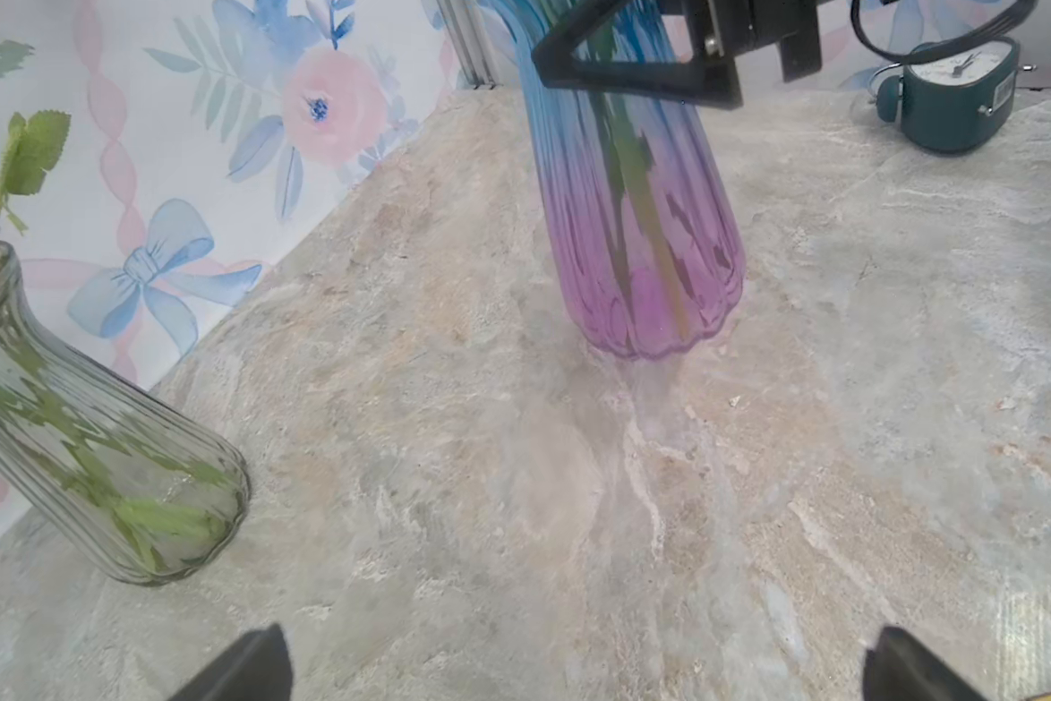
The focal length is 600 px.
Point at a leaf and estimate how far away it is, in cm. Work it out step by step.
Pixel: (36, 147)
Endpoints: (20, 194), (48, 110)
Apparent size = √((48 − 20)² + (194 − 110)²) = 89 px
Actual size ≈ 4.8 cm
Distance = focal length × actual size / apparent size = 600 × 4.8 / 89 = 32.4 cm
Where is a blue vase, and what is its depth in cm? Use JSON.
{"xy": [632, 199], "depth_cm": 29.2}
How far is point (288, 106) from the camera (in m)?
0.668
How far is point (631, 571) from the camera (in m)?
0.340
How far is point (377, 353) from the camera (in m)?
0.515
